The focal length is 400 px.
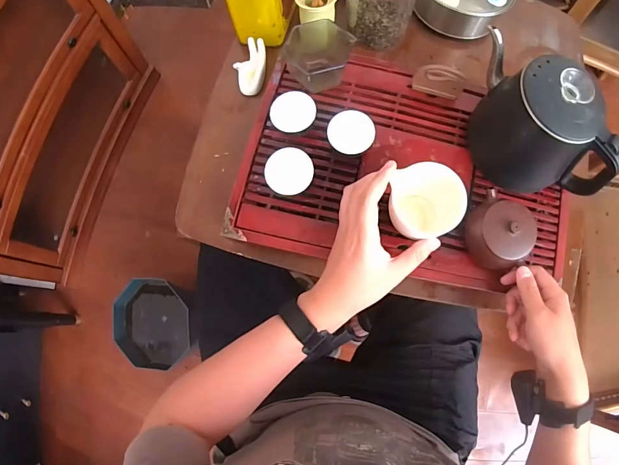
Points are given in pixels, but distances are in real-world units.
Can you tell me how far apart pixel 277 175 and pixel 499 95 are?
0.269m

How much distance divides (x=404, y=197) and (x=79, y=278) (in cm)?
121.0

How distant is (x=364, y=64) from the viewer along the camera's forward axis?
50.1 centimetres

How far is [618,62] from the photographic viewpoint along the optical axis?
101.8cm

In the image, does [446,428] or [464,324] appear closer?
[446,428]

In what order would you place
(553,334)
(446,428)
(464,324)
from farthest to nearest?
(464,324) → (446,428) → (553,334)

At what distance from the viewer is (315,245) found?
1.506ft

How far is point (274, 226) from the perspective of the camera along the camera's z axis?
47.2cm

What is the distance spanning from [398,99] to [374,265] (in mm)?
238

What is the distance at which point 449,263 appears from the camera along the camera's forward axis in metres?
0.452

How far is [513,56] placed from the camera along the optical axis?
55.5 centimetres

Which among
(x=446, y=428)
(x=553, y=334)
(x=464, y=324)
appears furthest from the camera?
(x=464, y=324)

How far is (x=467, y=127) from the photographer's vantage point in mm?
476

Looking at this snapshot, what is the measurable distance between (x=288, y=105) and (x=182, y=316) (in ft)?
2.185

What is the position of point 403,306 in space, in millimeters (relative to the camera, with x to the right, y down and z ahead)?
(153, 123, 636)

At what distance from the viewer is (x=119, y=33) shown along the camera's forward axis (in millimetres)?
1069

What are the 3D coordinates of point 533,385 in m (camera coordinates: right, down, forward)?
(0.250, 0.182, 0.382)

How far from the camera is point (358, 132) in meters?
0.436

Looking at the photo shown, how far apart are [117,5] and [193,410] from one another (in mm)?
1766

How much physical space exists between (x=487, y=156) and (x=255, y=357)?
36.1 cm

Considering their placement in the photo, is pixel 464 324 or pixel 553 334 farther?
pixel 464 324

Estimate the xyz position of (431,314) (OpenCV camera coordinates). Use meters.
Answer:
(0.190, 0.132, 0.602)
